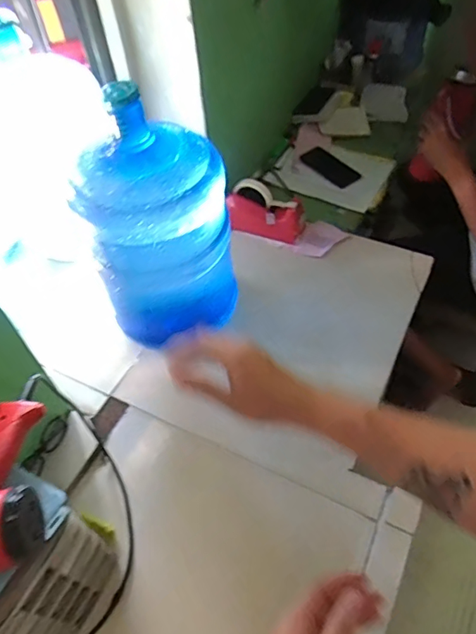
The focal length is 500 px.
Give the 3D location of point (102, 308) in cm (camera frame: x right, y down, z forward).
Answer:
(-30.5, -1.9, 113.0)

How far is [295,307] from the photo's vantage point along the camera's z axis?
96.3cm

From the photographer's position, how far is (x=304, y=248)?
1.127 metres

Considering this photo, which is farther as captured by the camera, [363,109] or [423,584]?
[363,109]

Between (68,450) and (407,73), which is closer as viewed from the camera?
(68,450)

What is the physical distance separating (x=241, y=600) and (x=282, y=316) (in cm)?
48.9

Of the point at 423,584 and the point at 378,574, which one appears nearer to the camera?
the point at 378,574

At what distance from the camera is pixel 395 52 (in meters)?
1.433

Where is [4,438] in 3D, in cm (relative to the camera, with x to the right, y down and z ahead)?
(-26.1, 13.5, 55.8)

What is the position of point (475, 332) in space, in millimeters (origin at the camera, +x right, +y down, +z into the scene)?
(648, 42, 1364)

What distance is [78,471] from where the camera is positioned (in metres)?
0.844

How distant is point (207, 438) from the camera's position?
86.5cm

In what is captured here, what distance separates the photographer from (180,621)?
0.702 meters

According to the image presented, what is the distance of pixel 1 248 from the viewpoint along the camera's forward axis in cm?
103.0

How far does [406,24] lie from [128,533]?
1.462m

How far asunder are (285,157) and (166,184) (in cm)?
68.1

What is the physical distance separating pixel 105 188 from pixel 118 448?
436 mm

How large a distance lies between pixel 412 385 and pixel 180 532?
93.6 centimetres

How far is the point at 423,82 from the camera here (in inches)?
61.14

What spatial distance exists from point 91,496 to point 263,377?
48.4 cm

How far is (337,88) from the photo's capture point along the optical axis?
142.1 cm

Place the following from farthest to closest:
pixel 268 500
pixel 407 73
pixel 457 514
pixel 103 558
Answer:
pixel 407 73, pixel 268 500, pixel 103 558, pixel 457 514

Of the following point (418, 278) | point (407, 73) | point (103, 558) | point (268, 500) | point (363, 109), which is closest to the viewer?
point (103, 558)
